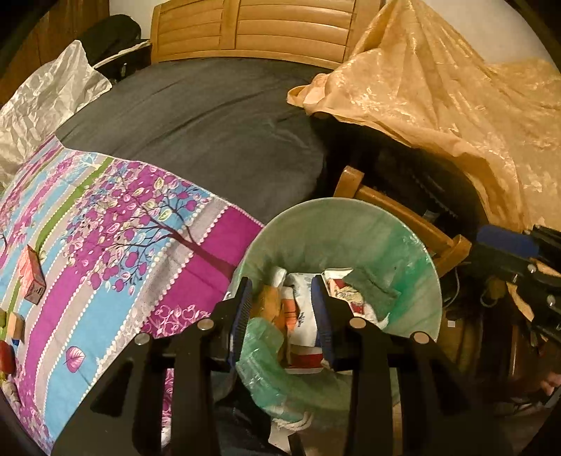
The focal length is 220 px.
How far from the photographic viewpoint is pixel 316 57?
2.527 feet

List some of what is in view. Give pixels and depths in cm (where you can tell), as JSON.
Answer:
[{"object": "dark bed", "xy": [210, 123], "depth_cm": 46.3}, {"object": "patterned cloth", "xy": [116, 225], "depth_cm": 28.6}, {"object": "green-lined trash bin", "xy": [414, 260], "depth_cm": 24.8}, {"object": "red carton", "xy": [32, 279]}]

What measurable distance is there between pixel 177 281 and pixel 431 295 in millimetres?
321

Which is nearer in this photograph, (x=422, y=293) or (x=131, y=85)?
(x=422, y=293)

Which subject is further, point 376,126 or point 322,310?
point 376,126

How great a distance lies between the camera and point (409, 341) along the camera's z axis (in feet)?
0.21

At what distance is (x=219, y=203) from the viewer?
316 mm

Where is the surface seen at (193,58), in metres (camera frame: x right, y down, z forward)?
(-0.580, -1.125, 0.963)

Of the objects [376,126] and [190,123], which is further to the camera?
[190,123]

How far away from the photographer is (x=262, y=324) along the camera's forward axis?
176 mm

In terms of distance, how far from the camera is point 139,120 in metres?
0.50

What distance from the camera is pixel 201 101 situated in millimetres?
544

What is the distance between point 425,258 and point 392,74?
1.597 ft

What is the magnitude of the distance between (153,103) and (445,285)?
1146 millimetres

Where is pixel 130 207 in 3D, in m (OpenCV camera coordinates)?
(-0.268, -0.043, 0.309)

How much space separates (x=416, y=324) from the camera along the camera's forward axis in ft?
0.71

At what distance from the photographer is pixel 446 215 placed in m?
0.49

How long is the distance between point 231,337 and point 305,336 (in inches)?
8.43
